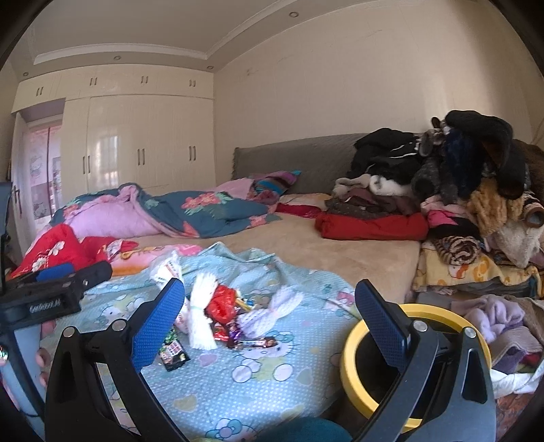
[request] Depth-wise, the surface at (328, 306) or the surface at (296, 386): which comes first?
[reply] The surface at (296, 386)
[request] What's the z-distance of the surface at (431, 204) from the camera? No need to be exact.
[reply] 71 centimeters
[request] Is it the case that the surface at (376, 63) is closer to the camera than the surface at (130, 339)? Reply YES or NO.
[reply] NO
[request] the surface at (439, 287) or the surface at (198, 153) nearer to camera
[reply] The surface at (439, 287)
[request] Estimate, in the real 3D scene, the distance from the surface at (130, 339) to the surface at (376, 63). No need to be exact.
[reply] 213 centimeters
[request] distance from the surface at (198, 153) to the surface at (431, 204)? No need to be exact.
[reply] 304 centimeters
